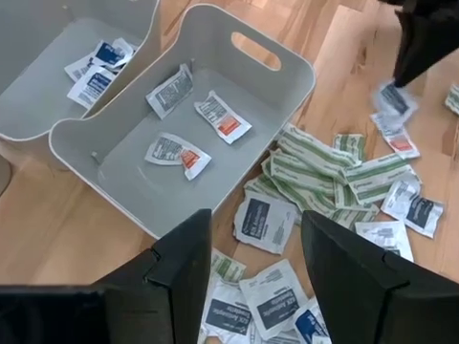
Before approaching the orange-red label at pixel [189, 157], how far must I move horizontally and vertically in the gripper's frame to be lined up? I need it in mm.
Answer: left: 49; down: 34
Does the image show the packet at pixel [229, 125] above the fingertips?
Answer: yes
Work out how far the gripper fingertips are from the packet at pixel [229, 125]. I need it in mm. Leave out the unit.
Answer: 226
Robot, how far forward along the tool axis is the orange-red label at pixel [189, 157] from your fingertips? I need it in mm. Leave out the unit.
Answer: 199
